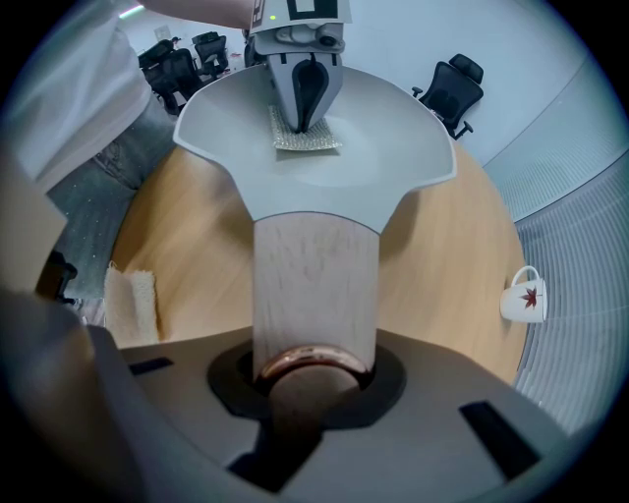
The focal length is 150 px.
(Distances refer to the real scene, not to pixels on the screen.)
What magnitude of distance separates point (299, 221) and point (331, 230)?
1.6cm

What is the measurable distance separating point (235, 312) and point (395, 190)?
0.180 metres

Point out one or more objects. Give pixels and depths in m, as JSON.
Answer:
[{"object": "scrubber", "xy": [306, 138], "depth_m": 0.171}]

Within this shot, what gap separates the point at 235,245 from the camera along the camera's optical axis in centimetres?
15.4

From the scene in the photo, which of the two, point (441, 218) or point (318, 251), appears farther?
point (441, 218)

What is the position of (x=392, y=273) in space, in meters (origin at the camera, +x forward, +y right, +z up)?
(0.160, 0.093, -0.032)

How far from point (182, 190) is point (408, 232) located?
326 millimetres

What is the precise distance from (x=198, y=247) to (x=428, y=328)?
30.1 cm

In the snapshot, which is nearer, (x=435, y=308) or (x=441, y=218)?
(x=435, y=308)

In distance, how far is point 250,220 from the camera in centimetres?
16.2

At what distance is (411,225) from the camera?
0.180m

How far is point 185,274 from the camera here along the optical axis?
0.462 ft

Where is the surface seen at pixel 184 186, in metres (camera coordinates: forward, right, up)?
(0.169, -0.192, 0.090)

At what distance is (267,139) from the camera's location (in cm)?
17.5

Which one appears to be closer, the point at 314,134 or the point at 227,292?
the point at 227,292

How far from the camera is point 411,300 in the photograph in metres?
0.154

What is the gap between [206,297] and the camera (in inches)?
5.40

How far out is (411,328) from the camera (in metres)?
0.144
